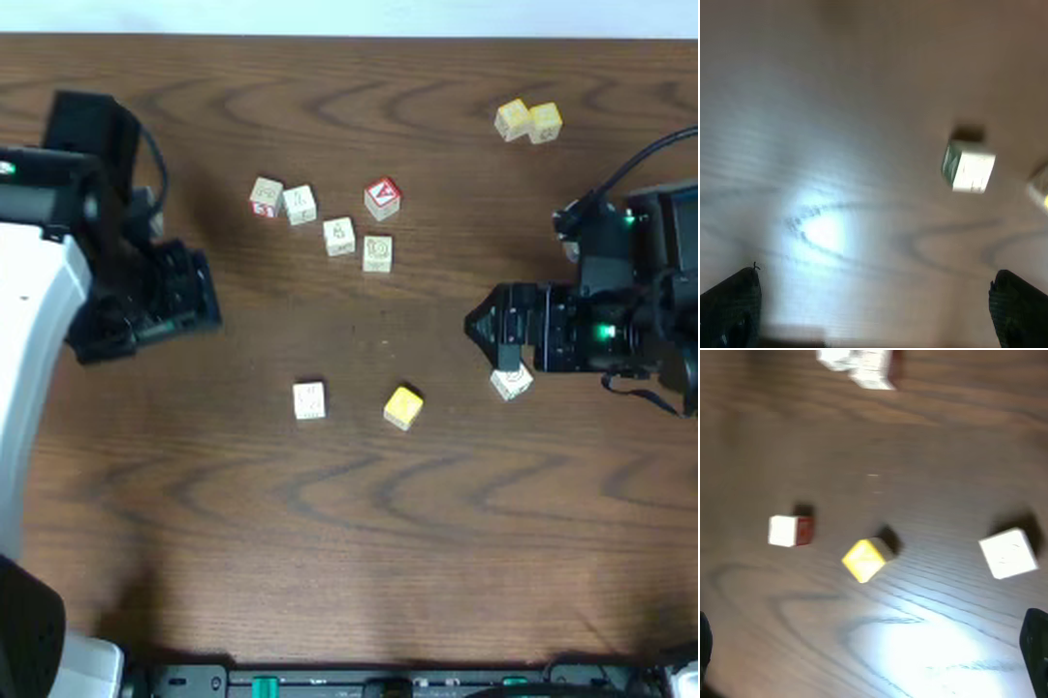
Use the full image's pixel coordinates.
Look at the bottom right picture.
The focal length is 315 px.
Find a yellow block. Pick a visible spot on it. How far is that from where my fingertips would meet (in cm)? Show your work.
Where the fingertips would meet: at (859, 637), depth ≈ 9.5 cm
Yellow block: at (864, 560), depth ≈ 28.1 cm
Forward = object depth − fingertip depth = 28.1 − 9.5 = 18.6 cm
Right of the fingertips ≈ 0.5 cm
Down from the fingertips ≈ -0.1 cm
Distance = √(forward² + right² + down²) = √(18.6² + 0.5² + (-0.1)²) = 18.6 cm
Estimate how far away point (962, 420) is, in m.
0.271
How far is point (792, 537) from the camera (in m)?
0.318
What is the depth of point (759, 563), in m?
0.382
